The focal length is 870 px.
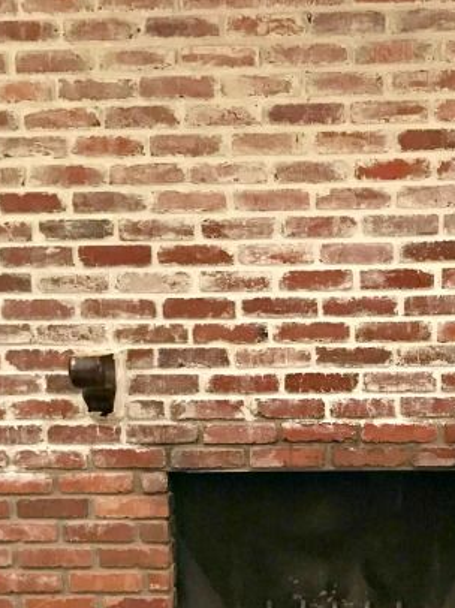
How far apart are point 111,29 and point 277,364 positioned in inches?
36.1

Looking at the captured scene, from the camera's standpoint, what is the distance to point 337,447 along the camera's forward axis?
2.21 meters

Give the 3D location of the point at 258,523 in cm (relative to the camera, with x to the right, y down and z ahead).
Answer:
(8, 62, 244)

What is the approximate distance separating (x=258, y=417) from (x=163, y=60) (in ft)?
2.99

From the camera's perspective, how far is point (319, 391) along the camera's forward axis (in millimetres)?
2216

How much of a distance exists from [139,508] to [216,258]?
2.24 ft

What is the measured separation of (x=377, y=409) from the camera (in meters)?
2.19

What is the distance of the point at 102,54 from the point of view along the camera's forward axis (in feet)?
7.53

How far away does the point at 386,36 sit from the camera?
2203 mm

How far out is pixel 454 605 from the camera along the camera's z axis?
2375mm

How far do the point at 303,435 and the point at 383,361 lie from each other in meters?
0.28

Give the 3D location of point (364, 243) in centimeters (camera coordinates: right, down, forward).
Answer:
(34, -15, 220)

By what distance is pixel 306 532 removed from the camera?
7.95ft

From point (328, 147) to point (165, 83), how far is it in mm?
432

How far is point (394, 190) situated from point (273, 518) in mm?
960

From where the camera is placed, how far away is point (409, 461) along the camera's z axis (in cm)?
218

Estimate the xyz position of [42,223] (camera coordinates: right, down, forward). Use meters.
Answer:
(-0.46, -0.20, 2.32)

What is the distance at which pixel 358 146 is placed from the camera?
7.25 feet
